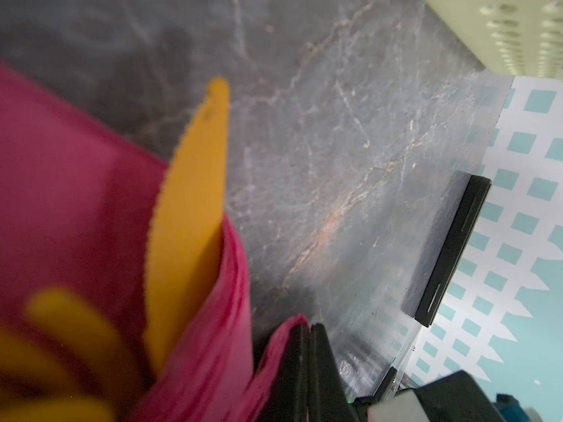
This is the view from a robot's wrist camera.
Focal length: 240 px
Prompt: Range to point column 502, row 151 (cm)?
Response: 36.7 cm.

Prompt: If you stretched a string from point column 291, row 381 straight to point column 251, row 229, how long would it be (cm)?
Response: Estimated: 4.1 cm.

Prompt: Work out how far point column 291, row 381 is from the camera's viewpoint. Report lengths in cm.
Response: It's roughly 6.6 cm from the lens.

